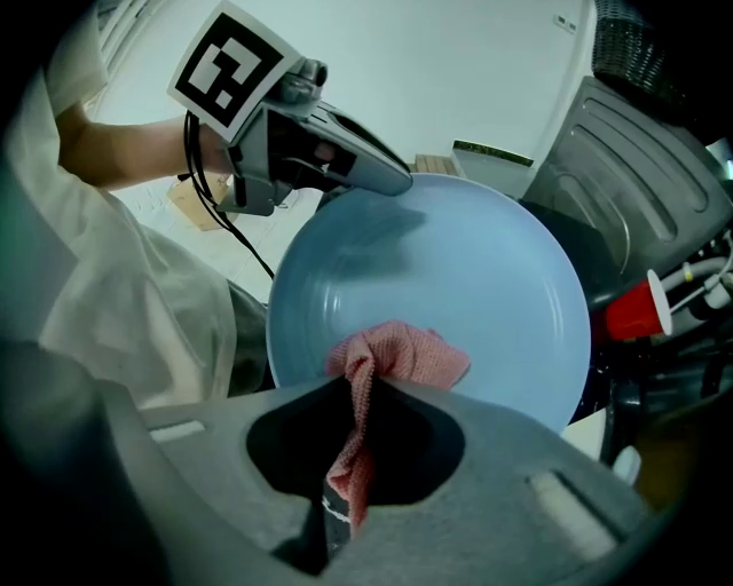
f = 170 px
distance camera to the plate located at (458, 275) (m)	0.14
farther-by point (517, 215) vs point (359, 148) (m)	0.03
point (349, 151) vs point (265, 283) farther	point (265, 283)
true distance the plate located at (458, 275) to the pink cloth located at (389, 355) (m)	0.09
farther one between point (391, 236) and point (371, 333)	point (391, 236)
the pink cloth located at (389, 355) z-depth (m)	0.11
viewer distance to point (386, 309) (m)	0.14
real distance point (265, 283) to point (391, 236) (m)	1.34
